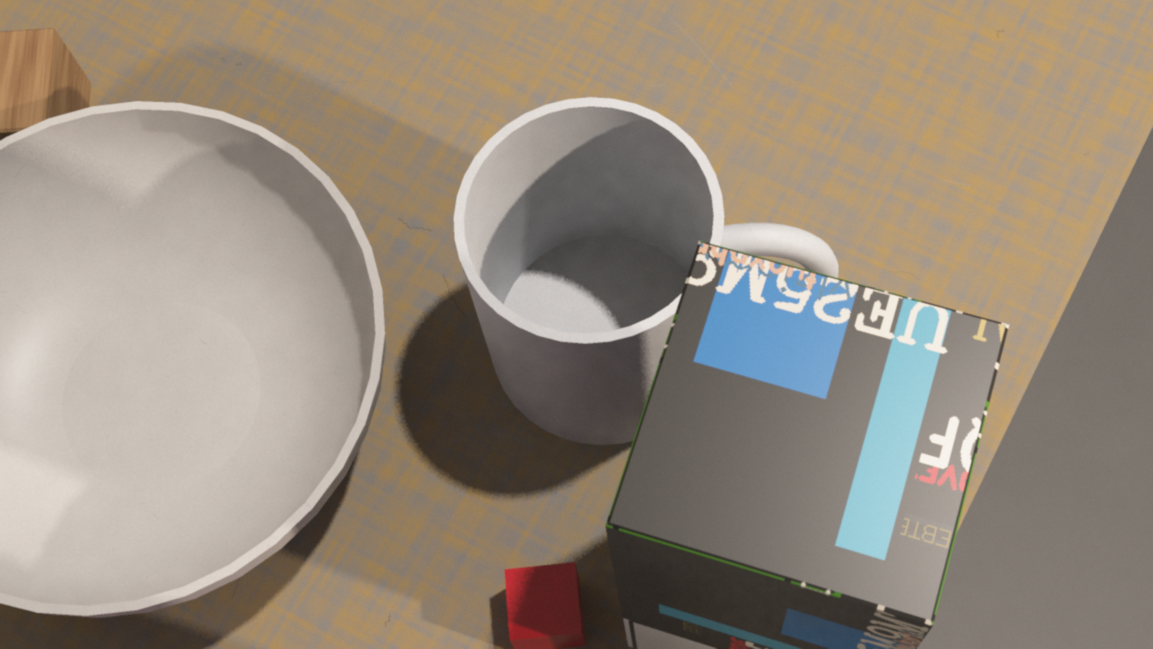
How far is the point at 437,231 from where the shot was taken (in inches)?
23.29

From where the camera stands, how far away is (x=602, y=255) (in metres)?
0.579

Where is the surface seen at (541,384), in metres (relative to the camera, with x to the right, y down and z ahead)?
(-0.011, 0.019, 0.512)

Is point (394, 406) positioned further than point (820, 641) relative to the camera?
Yes

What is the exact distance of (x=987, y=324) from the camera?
35.8 centimetres

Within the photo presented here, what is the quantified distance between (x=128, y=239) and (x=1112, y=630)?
3.333ft

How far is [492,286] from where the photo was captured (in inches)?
21.68

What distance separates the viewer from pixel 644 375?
502mm

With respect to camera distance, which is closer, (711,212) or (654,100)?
(711,212)

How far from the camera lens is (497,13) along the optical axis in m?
0.623

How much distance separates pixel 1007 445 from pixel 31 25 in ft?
3.278

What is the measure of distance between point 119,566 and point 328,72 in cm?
20.0

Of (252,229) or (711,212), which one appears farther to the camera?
(252,229)

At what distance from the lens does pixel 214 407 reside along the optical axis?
0.568 meters

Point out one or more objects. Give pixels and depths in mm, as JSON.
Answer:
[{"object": "cube", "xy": [544, 607], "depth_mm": 516}, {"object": "box", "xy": [798, 462], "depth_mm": 350}]

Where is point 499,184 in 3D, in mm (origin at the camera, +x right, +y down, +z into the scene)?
(-24, -44, 513)

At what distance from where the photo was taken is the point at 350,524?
554mm

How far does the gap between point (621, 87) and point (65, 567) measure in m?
0.258
